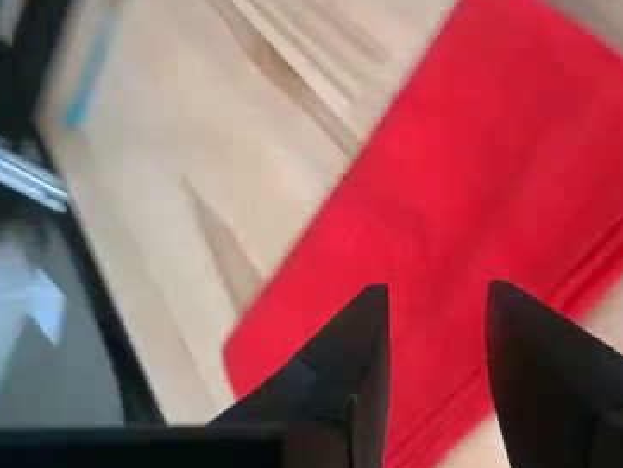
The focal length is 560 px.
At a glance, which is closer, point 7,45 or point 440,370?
point 440,370

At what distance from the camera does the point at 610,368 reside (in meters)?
0.07

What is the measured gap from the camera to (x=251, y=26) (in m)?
0.32

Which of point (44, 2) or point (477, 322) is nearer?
point (477, 322)

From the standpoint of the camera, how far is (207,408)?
0.34 metres

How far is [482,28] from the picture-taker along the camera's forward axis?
20.0cm

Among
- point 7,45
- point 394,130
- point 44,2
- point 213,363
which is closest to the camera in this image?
point 394,130

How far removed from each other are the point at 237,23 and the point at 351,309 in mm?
274

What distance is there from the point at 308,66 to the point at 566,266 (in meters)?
0.17

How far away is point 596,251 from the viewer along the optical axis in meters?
0.17

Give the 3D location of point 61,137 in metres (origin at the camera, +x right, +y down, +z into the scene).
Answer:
(-0.217, -0.085, 0.515)

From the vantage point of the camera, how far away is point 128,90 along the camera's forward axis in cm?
42.2

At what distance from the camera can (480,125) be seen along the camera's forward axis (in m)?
0.20

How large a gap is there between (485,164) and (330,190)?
86 mm

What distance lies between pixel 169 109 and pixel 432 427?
26.6 centimetres

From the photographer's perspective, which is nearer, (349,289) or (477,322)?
(477,322)

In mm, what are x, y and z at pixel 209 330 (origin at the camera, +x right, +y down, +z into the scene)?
(-58, 56, 337)

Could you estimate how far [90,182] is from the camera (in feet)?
1.53

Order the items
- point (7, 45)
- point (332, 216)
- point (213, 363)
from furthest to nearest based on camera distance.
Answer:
1. point (7, 45)
2. point (213, 363)
3. point (332, 216)

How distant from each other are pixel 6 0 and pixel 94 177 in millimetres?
269

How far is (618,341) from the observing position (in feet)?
0.56

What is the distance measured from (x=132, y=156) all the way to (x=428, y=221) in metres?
0.27

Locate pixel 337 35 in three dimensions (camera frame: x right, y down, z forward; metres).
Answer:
(0.013, -0.095, 0.265)
